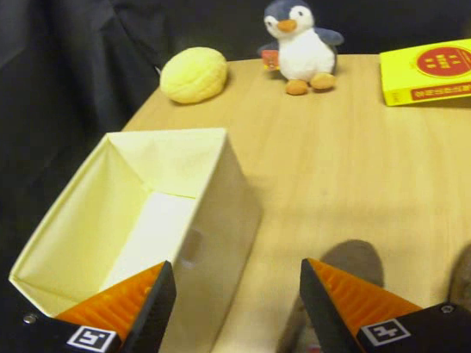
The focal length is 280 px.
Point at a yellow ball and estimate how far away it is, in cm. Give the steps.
Position in the image: (194, 75)
Edge pixels: (160, 76), (227, 76)
Span in the image = 227 − 160 = 67 px
Real span ≈ 15.2 cm
Distance = focal length × real span / span in the image = 280 × 15.2 / 67 = 63.5 cm
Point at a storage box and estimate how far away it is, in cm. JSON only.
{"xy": [154, 217], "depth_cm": 41.5}
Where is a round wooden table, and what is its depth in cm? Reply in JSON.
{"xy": [404, 174], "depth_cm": 35.4}
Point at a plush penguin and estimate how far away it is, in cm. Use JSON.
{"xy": [302, 46], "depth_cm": 51.4}
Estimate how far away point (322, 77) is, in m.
0.524
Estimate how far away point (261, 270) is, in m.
0.321
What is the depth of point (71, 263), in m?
0.295
